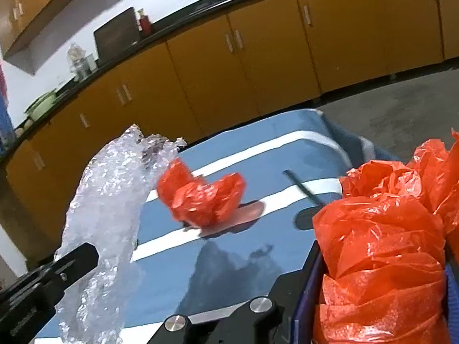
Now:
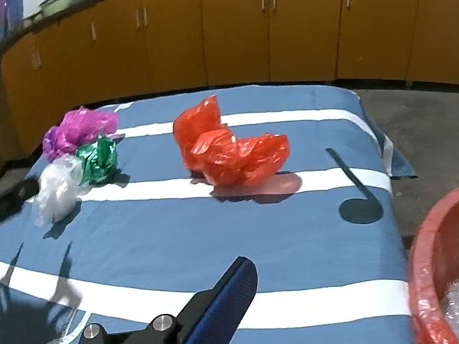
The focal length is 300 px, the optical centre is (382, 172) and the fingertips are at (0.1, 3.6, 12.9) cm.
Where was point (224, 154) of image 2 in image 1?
[196, 201]
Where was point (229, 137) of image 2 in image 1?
[196, 187]
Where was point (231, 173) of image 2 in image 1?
[205, 215]
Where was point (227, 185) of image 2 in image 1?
[206, 225]
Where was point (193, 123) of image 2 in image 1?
[169, 184]
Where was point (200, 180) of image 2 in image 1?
[189, 227]
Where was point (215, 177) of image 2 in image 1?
[196, 221]
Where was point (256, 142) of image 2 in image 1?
[219, 185]
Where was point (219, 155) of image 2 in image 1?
[192, 203]
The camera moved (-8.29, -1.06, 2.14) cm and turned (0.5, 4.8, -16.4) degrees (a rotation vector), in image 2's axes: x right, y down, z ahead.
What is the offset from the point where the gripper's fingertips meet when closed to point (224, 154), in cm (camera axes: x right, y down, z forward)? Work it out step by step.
Same point in image 1: (196, 201)
Lens distortion: too large to triangulate
Estimated depth ≈ 22.6 cm
Right of the camera ≈ -13.2 cm
Down from the camera ≈ -1.5 cm
From the fingertips = (right, down, depth) - fingertips = (-13.2, -1.5, 22.6) - (0.1, 3.6, 12.9) = (-13.3, -5.1, 9.7) cm
Between the fingers? no
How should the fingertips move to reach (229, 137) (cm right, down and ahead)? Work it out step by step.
Same point in image 1: (196, 187)
Lens distortion: too large to triangulate
Estimated depth ≈ 23.2 cm
Right of the camera ≈ -13.2 cm
Down from the camera ≈ -3.0 cm
From the fingertips = (right, down, depth) - fingertips = (-13.2, -3.0, 23.2) - (0.1, 3.6, 12.9) = (-13.3, -6.6, 10.3) cm
Between the fingers? no
